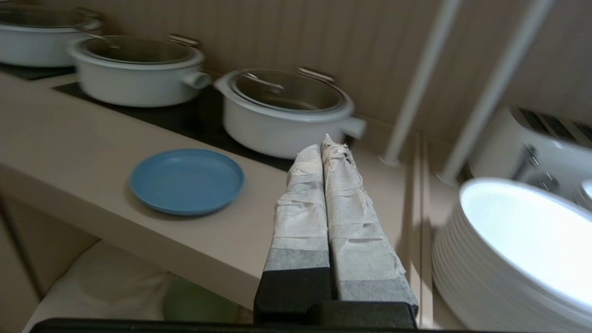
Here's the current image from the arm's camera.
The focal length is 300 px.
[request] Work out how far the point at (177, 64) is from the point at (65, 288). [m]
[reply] Roughly 0.610 m.
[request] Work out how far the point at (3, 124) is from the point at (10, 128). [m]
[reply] Roughly 0.022 m.
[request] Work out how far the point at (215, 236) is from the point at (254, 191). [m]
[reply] Roughly 0.110 m.
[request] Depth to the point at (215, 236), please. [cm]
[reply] Roughly 38.4 cm.
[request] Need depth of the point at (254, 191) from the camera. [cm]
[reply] Roughly 47.2 cm.
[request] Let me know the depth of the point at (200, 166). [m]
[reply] Roughly 0.503 m.
